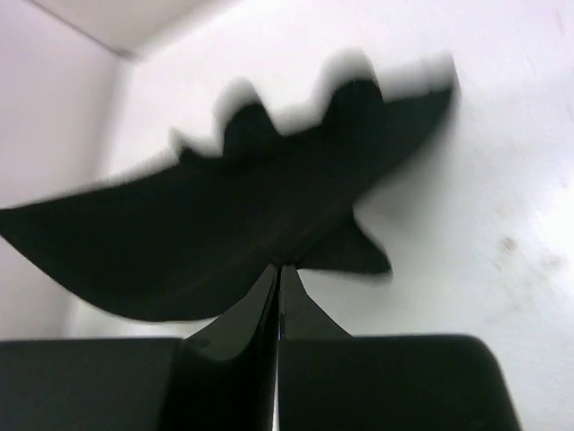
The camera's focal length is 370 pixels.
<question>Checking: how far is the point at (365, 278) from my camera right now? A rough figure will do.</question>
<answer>The point at (365, 278) sits about 0.34m away.</answer>
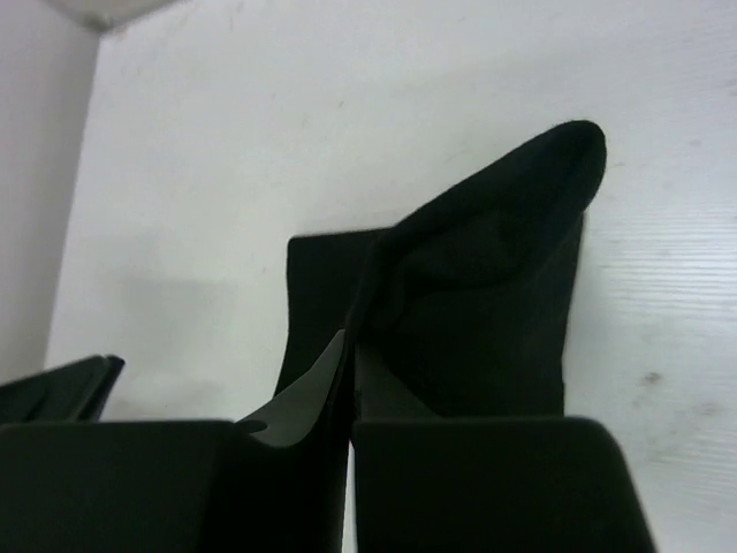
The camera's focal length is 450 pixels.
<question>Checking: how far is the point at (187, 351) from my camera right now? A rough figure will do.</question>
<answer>The point at (187, 351) sits about 0.48m away.</answer>
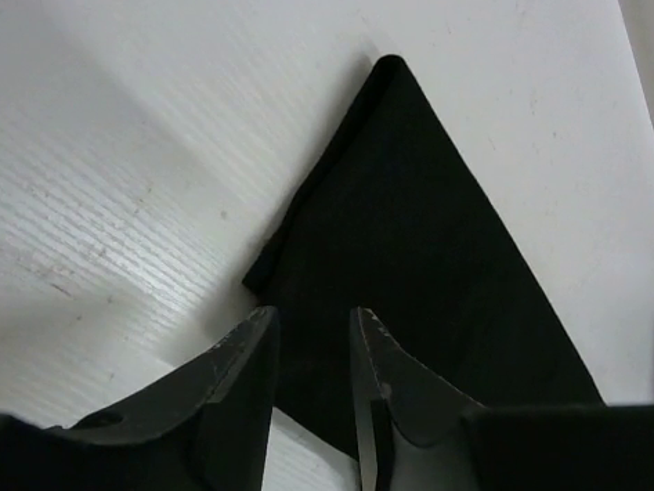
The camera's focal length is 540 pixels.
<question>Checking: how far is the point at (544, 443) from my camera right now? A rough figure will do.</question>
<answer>The point at (544, 443) sits about 0.03m away.</answer>
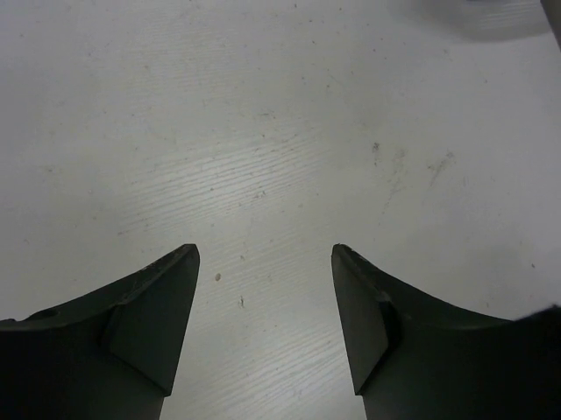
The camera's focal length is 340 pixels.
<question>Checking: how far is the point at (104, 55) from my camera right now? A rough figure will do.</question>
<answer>The point at (104, 55) sits about 0.26m away.</answer>
